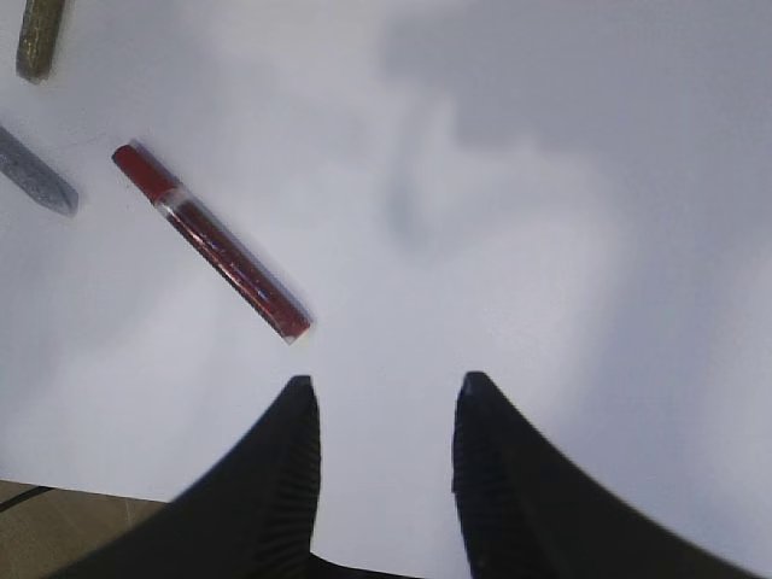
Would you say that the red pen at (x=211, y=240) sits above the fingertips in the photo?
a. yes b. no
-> a.
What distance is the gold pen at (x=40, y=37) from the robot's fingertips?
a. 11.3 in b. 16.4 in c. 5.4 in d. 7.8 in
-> a.
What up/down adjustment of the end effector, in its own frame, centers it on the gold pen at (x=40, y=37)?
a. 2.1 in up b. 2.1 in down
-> a.
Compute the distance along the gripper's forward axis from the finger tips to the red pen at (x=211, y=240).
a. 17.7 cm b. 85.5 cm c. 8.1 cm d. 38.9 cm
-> a.
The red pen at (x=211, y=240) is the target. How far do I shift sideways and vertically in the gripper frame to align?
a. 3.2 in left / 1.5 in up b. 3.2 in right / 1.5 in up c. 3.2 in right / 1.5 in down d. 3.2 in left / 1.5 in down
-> d.
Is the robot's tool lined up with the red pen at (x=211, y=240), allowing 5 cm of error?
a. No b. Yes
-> a.
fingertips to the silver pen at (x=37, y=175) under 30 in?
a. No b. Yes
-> b.
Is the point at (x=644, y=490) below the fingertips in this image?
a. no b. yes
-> b.
